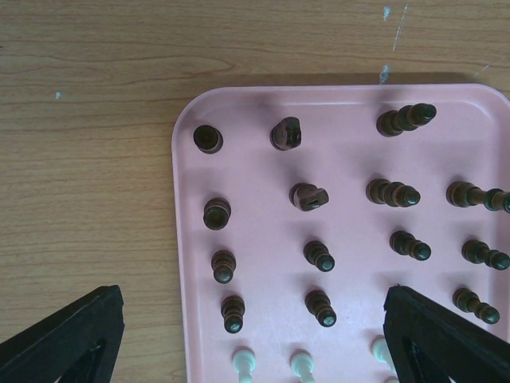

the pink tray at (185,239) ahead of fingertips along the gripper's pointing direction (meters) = 0.09
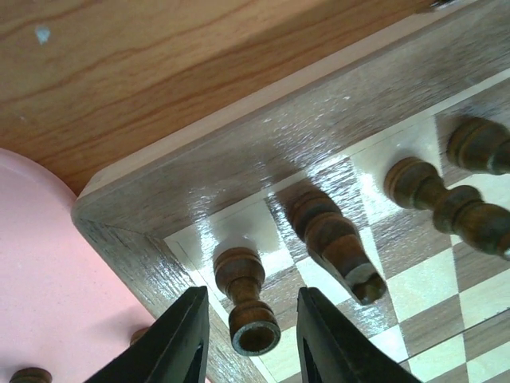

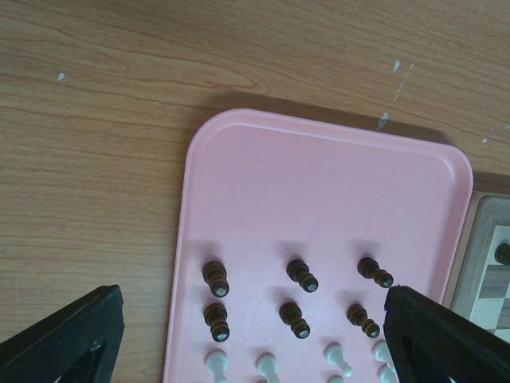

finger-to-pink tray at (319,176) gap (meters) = 0.14
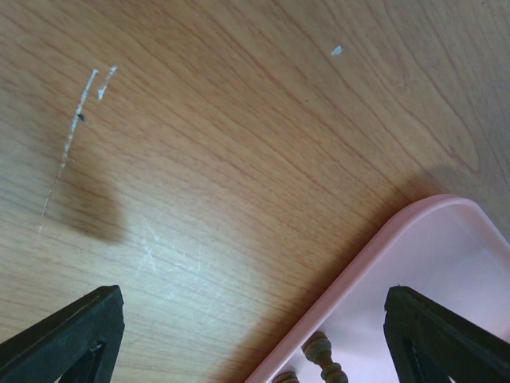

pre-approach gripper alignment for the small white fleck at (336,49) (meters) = right by 0.03, up by 0.07
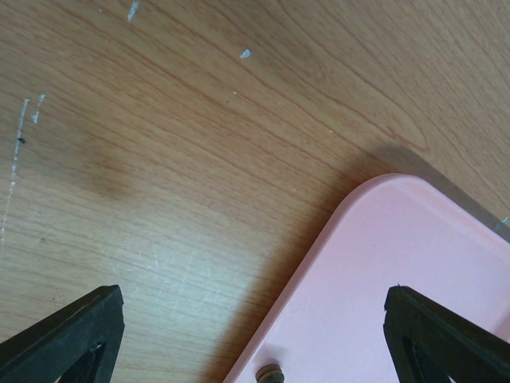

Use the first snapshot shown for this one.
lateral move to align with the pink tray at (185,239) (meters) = left by 0.04
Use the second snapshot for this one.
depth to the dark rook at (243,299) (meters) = 0.09
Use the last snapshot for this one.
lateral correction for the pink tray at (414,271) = right
